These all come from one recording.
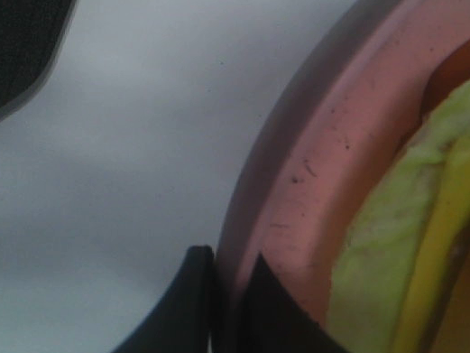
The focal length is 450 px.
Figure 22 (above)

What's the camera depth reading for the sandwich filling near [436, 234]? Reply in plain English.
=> Looks like 13.4 cm.
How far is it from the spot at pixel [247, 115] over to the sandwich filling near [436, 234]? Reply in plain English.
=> Somewhere around 13.0 cm.
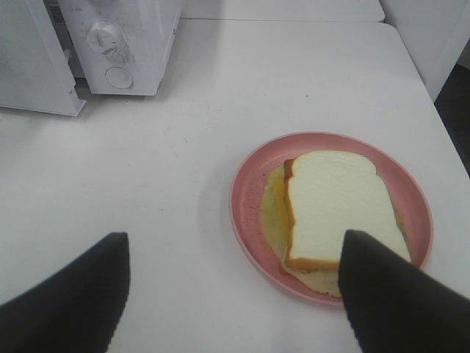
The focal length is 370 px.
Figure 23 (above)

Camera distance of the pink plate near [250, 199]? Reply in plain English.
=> I'd say 41.8 cm.
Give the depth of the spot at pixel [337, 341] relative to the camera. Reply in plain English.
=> The camera is 32.6 cm from the spot at pixel [337, 341].
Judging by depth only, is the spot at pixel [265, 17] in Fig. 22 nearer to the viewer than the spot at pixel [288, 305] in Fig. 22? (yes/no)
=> no
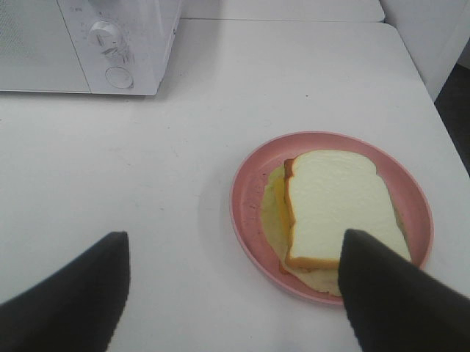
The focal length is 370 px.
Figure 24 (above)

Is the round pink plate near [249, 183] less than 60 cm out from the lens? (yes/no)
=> yes
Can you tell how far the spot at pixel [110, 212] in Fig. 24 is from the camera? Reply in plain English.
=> Estimated at 41.1 cm.
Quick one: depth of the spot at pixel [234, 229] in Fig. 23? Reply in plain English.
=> Its depth is about 37.3 cm.
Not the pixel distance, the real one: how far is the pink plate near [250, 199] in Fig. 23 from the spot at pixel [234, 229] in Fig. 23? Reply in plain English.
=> Close to 5.5 cm.
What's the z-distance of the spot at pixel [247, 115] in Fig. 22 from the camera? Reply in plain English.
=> Around 24.2 cm.
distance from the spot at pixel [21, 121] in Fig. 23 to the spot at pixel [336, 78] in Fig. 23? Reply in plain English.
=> Just about 46.0 cm.
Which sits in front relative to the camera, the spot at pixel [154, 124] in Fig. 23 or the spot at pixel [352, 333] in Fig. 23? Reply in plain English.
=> It's the spot at pixel [352, 333] in Fig. 23.
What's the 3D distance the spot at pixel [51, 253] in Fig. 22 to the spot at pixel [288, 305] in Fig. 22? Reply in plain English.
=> roughly 18.0 cm
